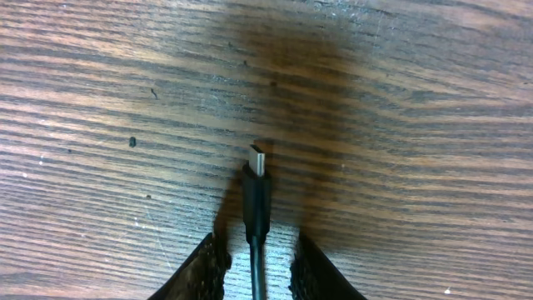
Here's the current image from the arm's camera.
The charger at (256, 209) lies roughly 1.5 centimeters from the fingertips.
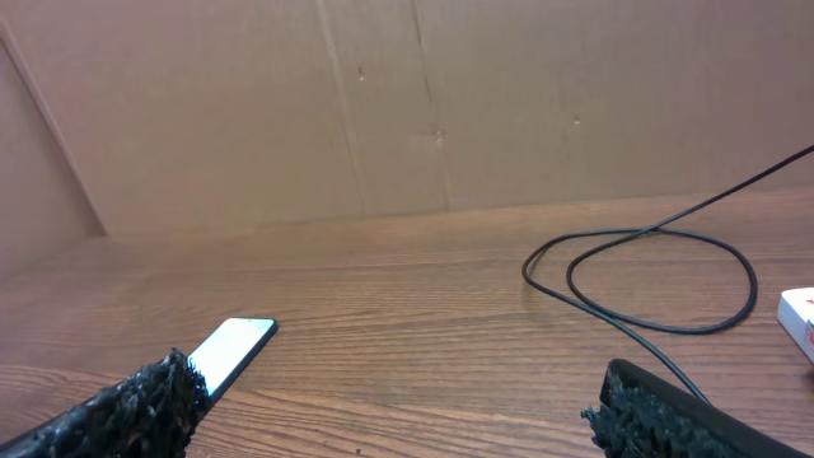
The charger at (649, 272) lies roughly 40.0 centimeters from the fingertips.
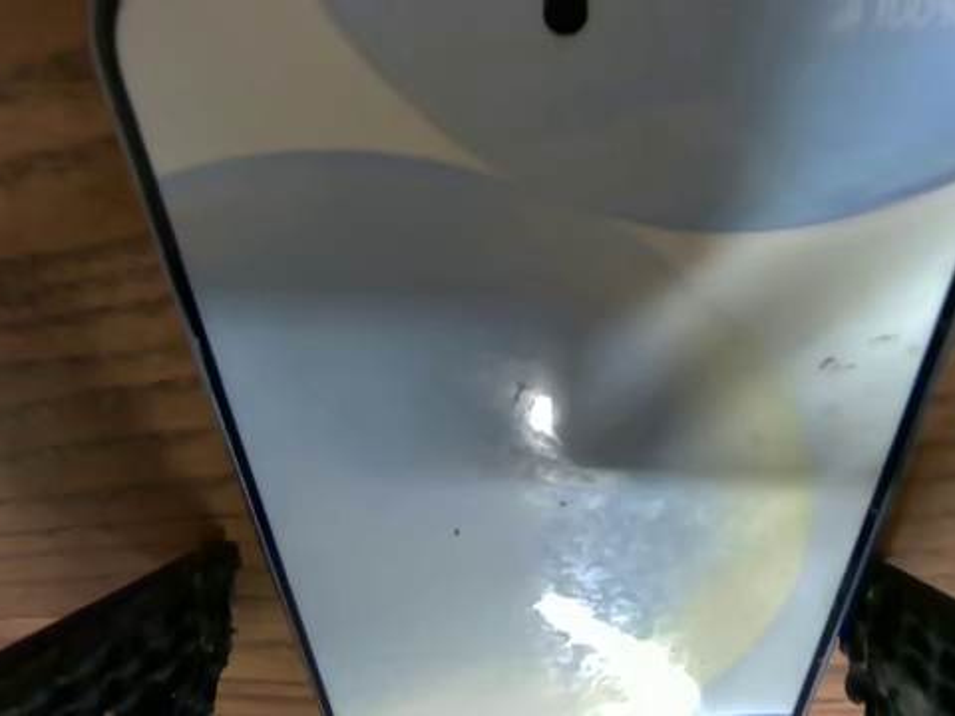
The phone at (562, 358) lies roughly 4.5 centimeters from the fingertips.
